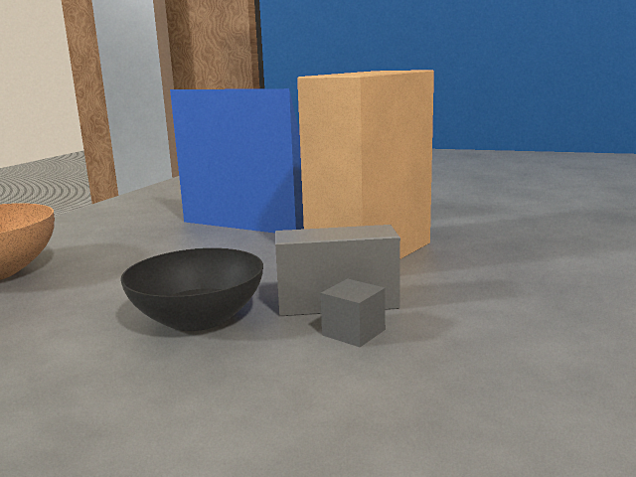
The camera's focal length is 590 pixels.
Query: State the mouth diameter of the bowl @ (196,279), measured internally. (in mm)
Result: 83
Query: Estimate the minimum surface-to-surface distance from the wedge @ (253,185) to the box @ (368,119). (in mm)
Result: 59
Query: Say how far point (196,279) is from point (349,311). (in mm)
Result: 125
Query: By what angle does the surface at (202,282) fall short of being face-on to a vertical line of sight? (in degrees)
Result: 47
